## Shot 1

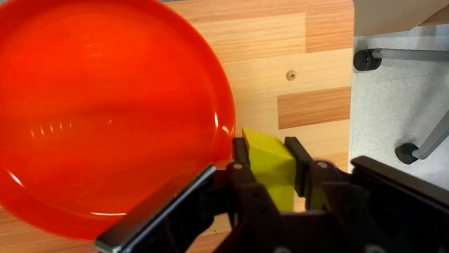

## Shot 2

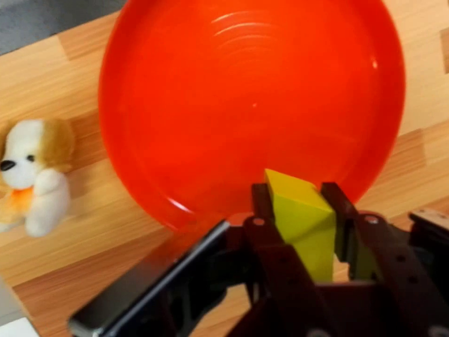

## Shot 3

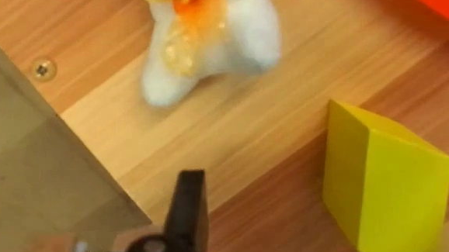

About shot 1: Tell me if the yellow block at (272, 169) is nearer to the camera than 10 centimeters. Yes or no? No.
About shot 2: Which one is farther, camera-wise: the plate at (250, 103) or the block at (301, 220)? plate
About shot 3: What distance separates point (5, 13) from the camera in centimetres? 18.3
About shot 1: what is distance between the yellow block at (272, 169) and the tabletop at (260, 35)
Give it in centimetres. 10.6
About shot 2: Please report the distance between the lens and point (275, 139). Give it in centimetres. 22.6
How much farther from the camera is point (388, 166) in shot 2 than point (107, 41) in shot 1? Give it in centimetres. 6.3
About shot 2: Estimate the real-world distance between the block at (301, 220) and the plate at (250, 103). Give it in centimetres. 9.8
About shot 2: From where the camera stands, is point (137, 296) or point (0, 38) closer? point (137, 296)
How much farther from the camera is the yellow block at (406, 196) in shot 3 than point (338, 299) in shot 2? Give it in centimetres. 6.1
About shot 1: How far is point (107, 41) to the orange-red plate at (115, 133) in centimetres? 6.7
